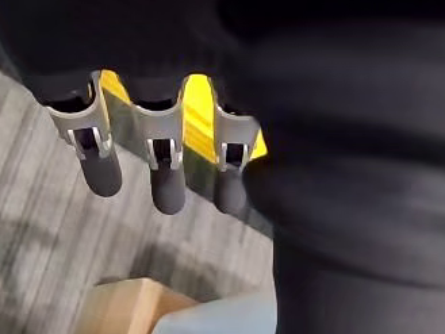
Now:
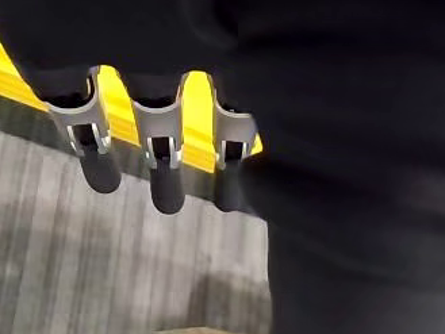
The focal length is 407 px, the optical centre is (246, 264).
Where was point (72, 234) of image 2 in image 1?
[25, 170]
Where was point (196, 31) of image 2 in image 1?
on the gripper
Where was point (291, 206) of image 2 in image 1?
on the gripper
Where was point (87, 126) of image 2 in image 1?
on the gripper
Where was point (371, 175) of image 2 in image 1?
on the gripper
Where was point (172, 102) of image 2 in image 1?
on the gripper
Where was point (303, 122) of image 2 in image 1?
on the gripper
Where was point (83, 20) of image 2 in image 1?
on the gripper
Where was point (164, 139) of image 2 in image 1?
on the gripper
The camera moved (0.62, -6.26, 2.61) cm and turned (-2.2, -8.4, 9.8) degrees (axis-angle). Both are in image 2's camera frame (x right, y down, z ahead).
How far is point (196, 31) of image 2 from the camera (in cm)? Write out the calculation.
In image 1: it moves with the camera, so can't triangulate
Estimated depth ≈ 6.6 cm
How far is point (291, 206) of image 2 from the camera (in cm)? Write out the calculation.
In image 1: it moves with the camera, so can't triangulate
Estimated depth ≈ 6.9 cm
